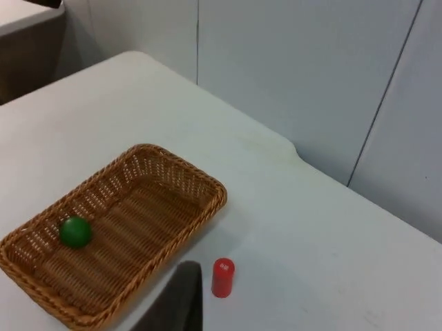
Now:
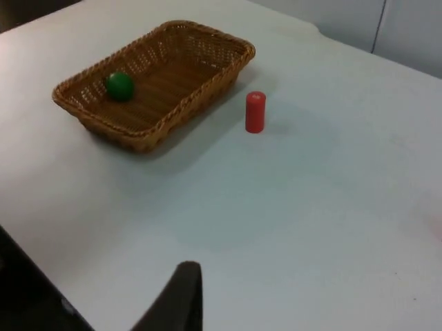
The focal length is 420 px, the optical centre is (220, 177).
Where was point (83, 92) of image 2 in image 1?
[32, 241]
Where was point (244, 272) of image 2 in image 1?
out of view
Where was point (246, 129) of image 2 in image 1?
[213, 293]
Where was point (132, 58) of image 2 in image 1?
[93, 193]
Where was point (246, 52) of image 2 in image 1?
[217, 196]
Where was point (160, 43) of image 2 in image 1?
[126, 170]
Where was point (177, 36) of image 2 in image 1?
[145, 161]
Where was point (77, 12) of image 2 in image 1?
[39, 106]
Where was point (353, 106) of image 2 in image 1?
[327, 262]
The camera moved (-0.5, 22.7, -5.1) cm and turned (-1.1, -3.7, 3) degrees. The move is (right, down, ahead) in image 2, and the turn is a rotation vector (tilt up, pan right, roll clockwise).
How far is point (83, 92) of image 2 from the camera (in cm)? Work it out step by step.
In image 1: (32, 241)
Lens distortion: small
Without the rotation = (32, 241) rotated by (1.1, 3.7, -3) degrees = (67, 240)
Shift in y = 240 - 92 = 148 px
Pixels from centre = 240 - 177 = 63 px
Depth = (focal length × move down - pixels from centre × move ahead) / shift = (420 × 22.7 - 63 × (-5.1)) / 148 = (9534 - (-321.3)) / 148 = 9855.3 / 148 = 66.6 cm
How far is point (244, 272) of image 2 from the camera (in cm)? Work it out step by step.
In image 1: out of view, so can't triangulate
Depth ≈ 48.1 cm
